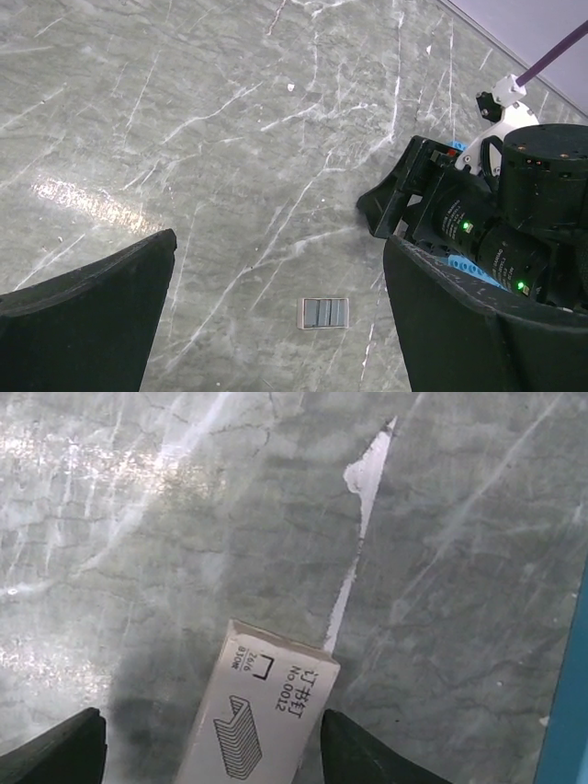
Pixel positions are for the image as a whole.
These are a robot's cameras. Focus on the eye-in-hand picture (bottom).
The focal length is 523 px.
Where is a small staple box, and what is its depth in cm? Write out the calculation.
Pixel: (256, 741)
Edge pixels: (198, 708), (304, 747)
Apparent span = √((304 - 198)² + (747 - 708)²) = 113 px
Physical span ≈ 3.1 cm
Distance from the camera = focal length · physical span / apparent span = 523 · 3.1 / 113 = 14.3 cm
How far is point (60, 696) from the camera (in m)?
0.158
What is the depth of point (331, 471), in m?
0.139
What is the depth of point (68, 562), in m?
0.148
